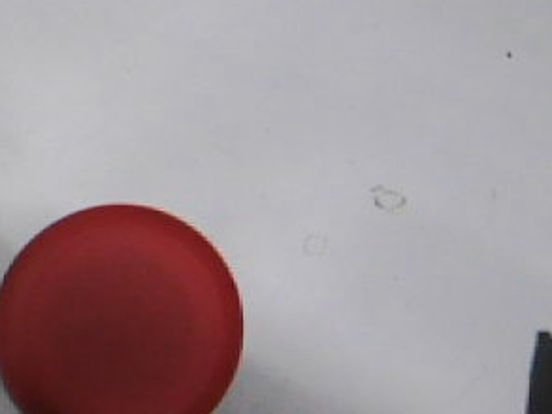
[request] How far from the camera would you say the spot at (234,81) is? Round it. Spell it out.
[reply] twenty-three centimetres
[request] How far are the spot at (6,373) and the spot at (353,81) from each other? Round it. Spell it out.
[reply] thirteen centimetres
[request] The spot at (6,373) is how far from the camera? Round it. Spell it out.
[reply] fourteen centimetres
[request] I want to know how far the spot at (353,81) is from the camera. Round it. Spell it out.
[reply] twenty-four centimetres
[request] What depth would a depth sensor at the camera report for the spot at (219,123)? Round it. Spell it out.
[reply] twenty-three centimetres
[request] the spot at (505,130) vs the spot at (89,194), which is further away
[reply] the spot at (505,130)
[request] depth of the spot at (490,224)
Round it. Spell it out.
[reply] twenty-four centimetres
